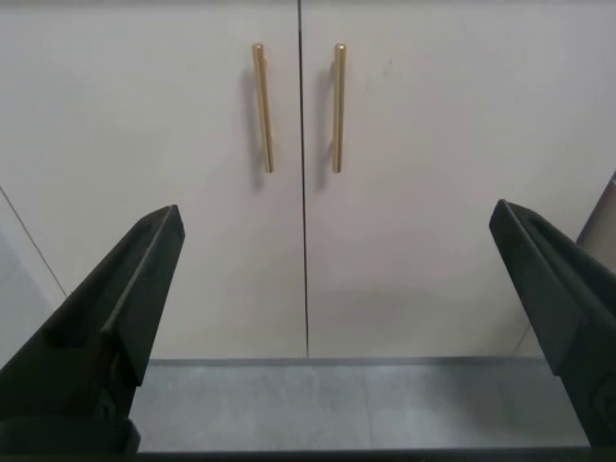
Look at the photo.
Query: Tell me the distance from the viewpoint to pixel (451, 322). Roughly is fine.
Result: 0.75 m
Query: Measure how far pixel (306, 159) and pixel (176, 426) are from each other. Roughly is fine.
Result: 0.62 m
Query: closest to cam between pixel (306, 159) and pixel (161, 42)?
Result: Pixel (161, 42)
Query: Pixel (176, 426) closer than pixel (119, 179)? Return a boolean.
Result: False
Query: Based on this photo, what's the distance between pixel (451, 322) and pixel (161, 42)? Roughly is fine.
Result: 0.63 m
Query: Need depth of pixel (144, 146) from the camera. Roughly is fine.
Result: 0.50 m
